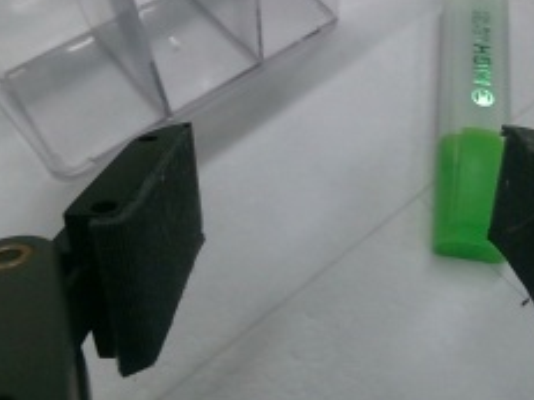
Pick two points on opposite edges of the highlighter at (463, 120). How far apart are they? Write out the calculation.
Actual size ≈ 2.4 cm
Edge pixels: (435, 120), (507, 122)
Apparent size = √((507 - 435)² + (122 - 120)²) = 72 px
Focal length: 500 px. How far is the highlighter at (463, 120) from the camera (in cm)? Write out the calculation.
Distance from the camera = focal length · actual size / apparent size = 500 · 2.4 / 72 = 16.7 cm
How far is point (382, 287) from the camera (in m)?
0.153
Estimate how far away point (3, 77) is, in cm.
18.6
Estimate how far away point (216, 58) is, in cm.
19.4
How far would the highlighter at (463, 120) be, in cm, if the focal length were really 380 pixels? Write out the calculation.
Distance from the camera = focal length · actual size / apparent size = 380 · 2.4 / 72 = 12.7 cm
